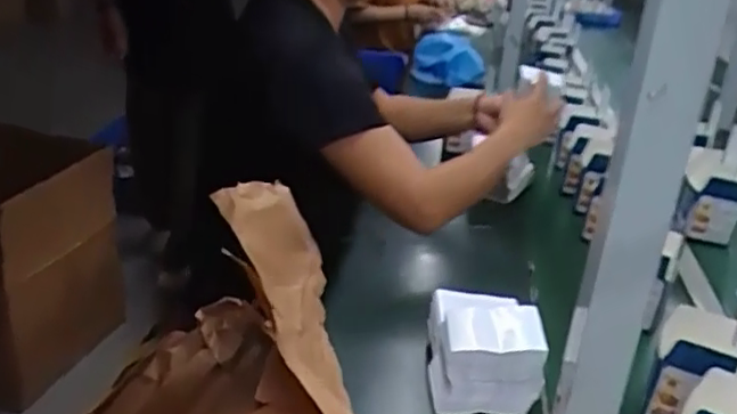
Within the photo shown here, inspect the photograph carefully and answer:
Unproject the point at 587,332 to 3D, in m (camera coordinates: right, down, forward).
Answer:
(0.162, 0.093, 0.537)

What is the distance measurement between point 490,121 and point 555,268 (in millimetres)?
259

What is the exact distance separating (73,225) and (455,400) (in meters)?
1.058

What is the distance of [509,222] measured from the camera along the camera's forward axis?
1.195 meters

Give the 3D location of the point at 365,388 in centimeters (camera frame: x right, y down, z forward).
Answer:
(-0.4, 24.8, 100.2)

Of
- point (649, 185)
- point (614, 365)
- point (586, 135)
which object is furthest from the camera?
point (586, 135)

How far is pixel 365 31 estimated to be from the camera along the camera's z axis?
214.5cm

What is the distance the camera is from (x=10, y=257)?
1703 mm

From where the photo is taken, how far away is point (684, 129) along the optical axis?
467 millimetres

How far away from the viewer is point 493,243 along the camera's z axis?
3.661 feet

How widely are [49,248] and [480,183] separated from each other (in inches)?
39.93

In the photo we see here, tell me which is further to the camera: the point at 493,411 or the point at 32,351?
the point at 32,351

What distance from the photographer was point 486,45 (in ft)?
7.370

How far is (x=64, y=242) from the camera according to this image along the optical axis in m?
1.594

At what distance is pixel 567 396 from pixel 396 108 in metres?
0.763

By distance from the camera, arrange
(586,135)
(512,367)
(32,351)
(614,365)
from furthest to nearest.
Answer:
(32,351) > (586,135) > (512,367) > (614,365)

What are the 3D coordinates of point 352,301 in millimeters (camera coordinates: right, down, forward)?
(-23, 138, 1072)

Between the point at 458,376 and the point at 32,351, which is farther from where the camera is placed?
the point at 32,351

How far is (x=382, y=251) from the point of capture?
3.596ft

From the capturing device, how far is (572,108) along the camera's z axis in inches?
56.10

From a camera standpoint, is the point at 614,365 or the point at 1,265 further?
the point at 1,265

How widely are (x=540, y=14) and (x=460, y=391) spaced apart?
4.756 feet

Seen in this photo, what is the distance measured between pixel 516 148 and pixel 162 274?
4.519 feet
